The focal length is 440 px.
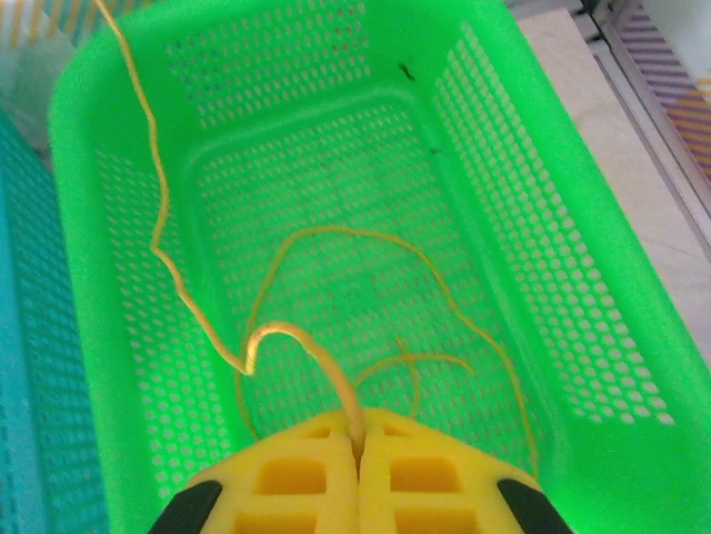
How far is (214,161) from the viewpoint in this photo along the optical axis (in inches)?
13.03

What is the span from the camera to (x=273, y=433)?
0.911 ft

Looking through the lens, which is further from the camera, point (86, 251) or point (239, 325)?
point (239, 325)

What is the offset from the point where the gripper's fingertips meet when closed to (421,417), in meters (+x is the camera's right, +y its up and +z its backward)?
(0.044, -0.059, -0.182)

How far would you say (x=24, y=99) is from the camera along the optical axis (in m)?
0.32

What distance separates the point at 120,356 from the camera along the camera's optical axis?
20.7cm

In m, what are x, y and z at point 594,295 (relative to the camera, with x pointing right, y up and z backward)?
(0.124, -0.014, -0.219)

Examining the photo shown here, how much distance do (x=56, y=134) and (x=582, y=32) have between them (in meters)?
0.41

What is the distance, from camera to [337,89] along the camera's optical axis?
331 millimetres

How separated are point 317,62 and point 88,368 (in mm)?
243

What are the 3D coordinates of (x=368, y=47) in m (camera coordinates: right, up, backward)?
(0.013, 0.158, -0.310)

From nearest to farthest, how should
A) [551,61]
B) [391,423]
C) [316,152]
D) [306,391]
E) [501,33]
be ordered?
[391,423]
[501,33]
[306,391]
[316,152]
[551,61]

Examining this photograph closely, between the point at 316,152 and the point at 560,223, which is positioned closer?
the point at 560,223

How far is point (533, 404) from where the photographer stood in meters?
0.27

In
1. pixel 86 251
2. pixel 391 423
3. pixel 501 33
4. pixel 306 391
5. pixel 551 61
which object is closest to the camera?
pixel 391 423

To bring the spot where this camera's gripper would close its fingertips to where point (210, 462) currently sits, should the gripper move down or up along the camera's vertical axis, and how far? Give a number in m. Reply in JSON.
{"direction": "down", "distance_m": 0.073}

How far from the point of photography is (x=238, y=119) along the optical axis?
32.5 cm

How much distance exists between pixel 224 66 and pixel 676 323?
0.29m

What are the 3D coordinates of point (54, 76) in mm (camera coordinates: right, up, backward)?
(-210, 137, -308)

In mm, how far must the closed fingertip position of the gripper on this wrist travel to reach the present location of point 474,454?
29

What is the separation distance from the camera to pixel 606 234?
206mm

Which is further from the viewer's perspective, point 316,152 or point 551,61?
point 551,61

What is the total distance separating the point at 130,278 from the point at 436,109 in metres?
0.23

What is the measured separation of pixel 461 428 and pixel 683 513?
4.49 inches

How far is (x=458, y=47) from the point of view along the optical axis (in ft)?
0.89

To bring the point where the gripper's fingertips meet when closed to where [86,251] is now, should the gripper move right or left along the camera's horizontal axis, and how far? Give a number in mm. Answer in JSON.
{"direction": "left", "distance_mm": 134}

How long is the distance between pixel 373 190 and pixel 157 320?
17.0 centimetres
